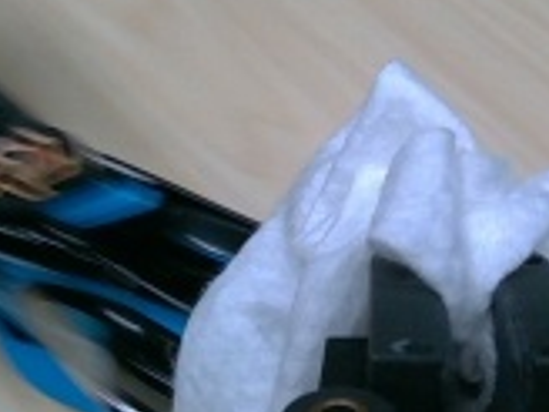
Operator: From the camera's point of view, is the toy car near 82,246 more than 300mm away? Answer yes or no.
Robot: no
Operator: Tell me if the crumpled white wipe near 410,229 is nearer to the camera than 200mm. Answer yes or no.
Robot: yes
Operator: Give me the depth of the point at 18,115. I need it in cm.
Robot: Roughly 15.3cm from the viewpoint.
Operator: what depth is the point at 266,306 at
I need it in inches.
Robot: That's 3.9in.
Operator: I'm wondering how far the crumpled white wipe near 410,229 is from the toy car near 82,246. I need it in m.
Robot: Straight line: 0.070m.
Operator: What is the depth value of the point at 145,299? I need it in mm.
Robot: It's 130mm away.
